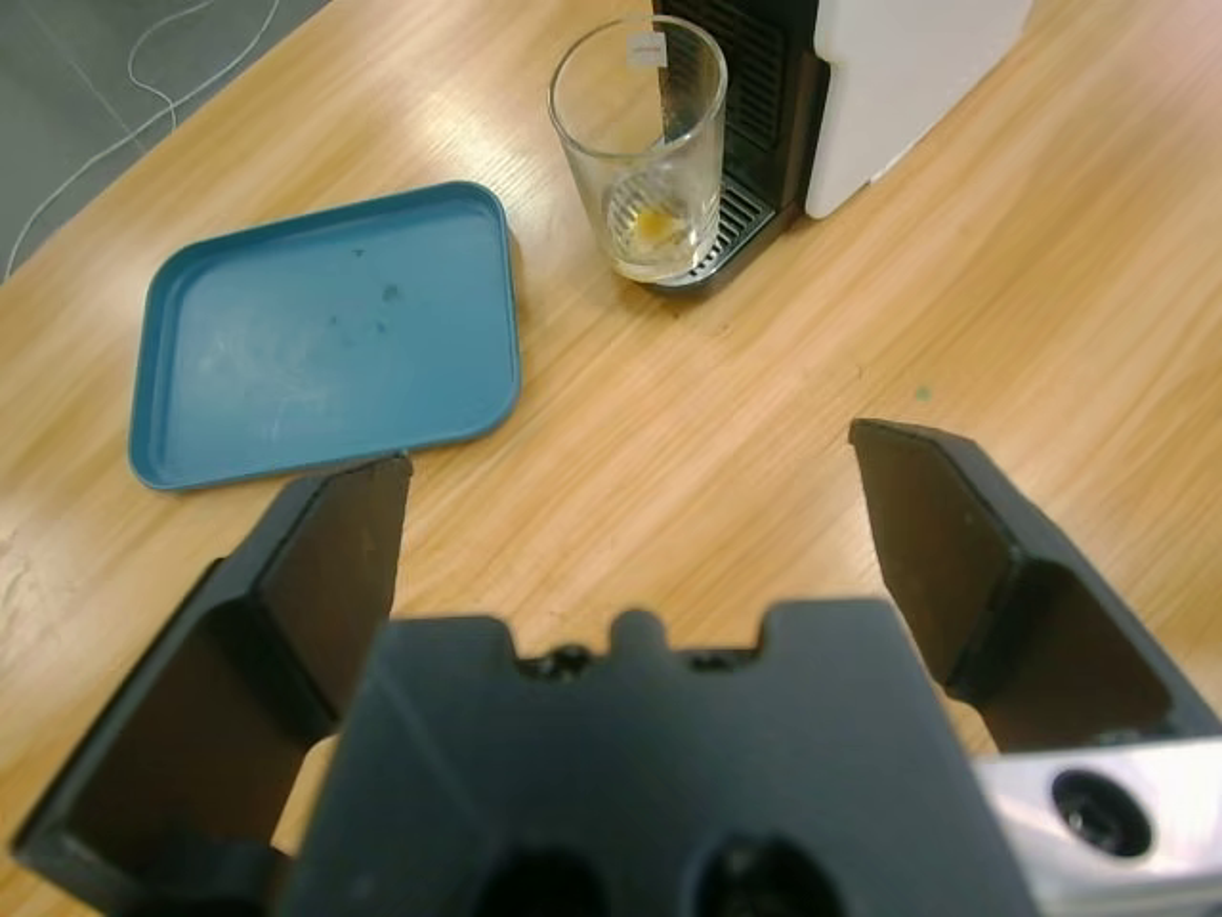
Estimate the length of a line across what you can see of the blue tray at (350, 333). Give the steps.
True span ≈ 24.1 cm
Edge pixels: (139, 368), (513, 301)
Span in pixels = √((513 - 139)² + (368 - 301)²) = 380 px
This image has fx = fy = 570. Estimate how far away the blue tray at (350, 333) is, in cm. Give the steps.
Distance from the camera = focal length · true span / span in pixels = 570 · 24.1 / 380 = 36.1 cm
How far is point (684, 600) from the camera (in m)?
0.276
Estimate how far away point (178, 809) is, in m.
0.062
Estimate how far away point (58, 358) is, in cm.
37.2
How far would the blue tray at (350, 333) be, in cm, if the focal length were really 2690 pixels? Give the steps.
Distance from the camera = focal length · true span / span in pixels = 2690 · 24.1 / 380 = 170.6 cm
